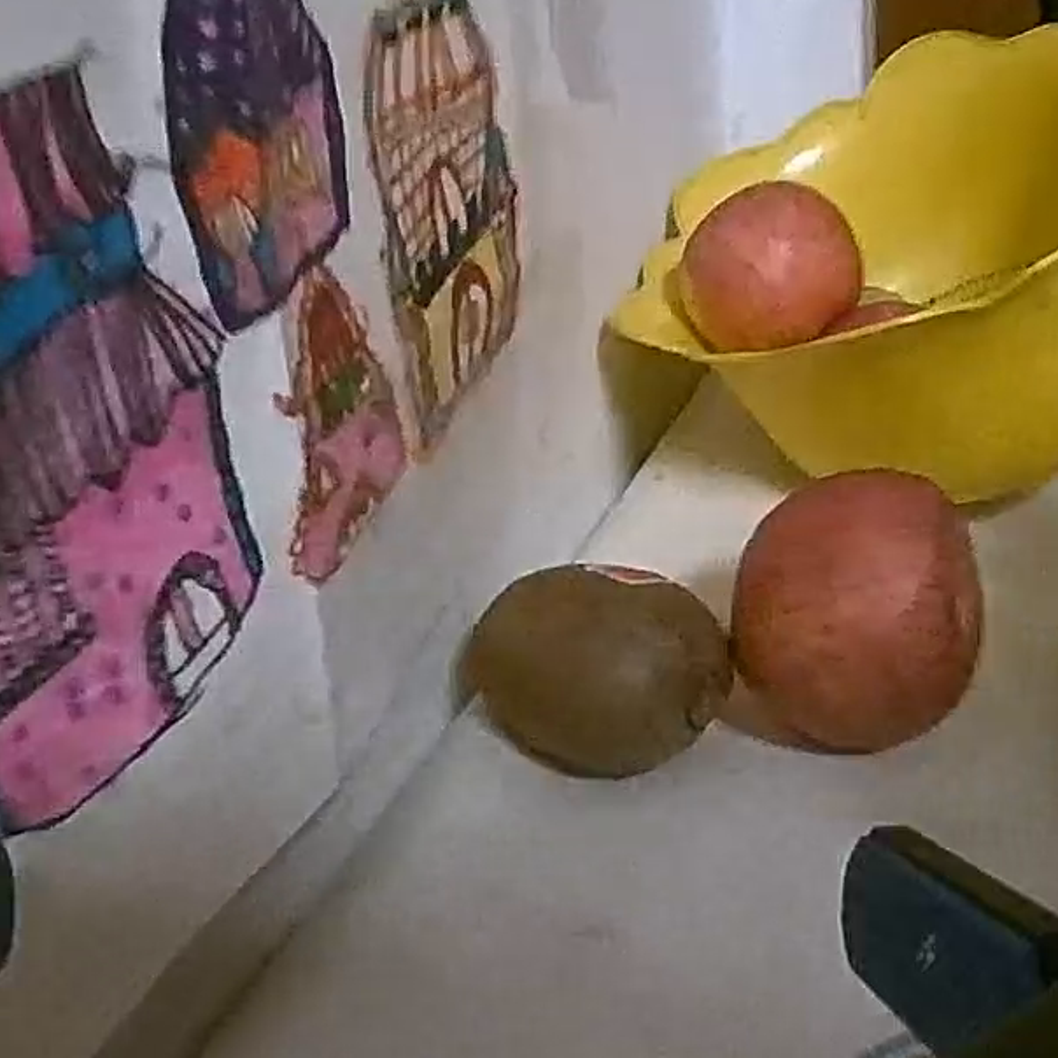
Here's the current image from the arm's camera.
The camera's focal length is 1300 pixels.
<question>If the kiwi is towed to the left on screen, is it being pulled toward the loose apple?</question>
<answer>No.</answer>
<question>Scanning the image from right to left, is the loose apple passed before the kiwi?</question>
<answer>Yes.</answer>
